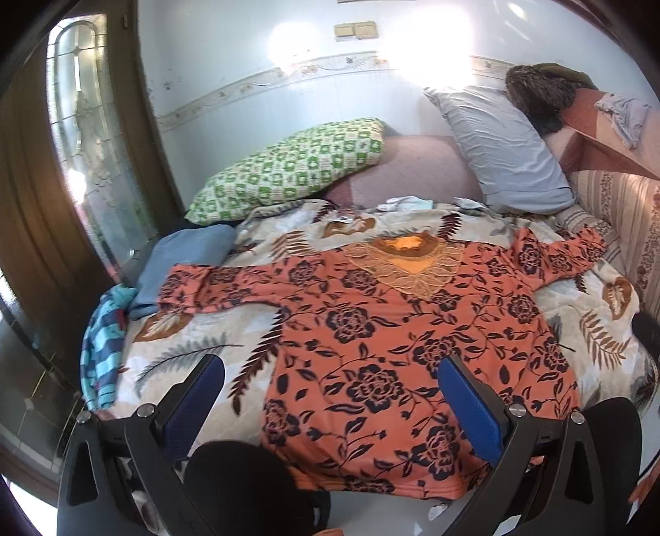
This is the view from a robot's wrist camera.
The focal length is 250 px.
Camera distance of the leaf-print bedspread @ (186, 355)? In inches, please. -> That's 16.0 in.
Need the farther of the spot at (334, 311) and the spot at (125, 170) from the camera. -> That's the spot at (125, 170).
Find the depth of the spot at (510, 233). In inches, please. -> The spot at (510, 233) sits about 22.2 in away.
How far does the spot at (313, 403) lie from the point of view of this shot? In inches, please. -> Close to 12.3 in.
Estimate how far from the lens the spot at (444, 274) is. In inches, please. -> 19.1 in from the camera.
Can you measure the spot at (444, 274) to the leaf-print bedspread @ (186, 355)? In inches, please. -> Around 21.0 in, point to point.
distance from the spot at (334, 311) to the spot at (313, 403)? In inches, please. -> Roughly 6.4 in in a straight line.
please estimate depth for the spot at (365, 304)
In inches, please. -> Depth: 17.5 in.
